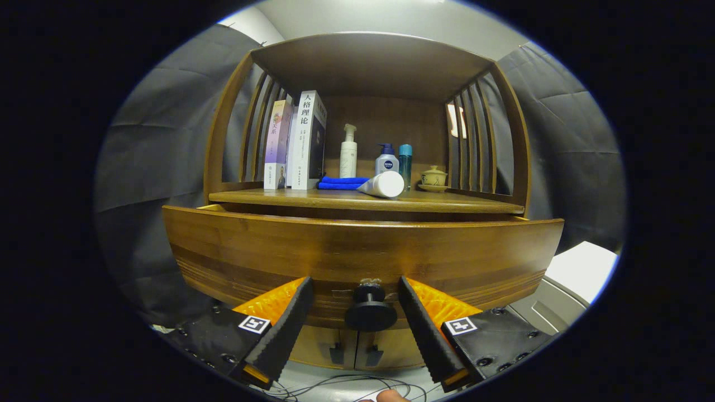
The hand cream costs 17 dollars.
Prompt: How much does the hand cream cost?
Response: 17 dollars

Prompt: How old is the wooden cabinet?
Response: Can't tell from the photo.

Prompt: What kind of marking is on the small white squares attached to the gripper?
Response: Each has a black-and-white square marker pattern, like a simple code.

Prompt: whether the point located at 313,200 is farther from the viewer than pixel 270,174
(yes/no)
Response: No.

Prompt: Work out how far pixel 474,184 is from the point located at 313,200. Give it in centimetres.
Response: Roughly 39.3 cm.

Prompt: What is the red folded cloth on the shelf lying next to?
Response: The folded cloth is blue, not red, and it lies next to a white tube.

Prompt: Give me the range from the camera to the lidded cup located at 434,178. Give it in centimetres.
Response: 47.0 cm, roughly.

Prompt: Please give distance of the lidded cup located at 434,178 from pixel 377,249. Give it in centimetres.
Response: approx 40.3 cm

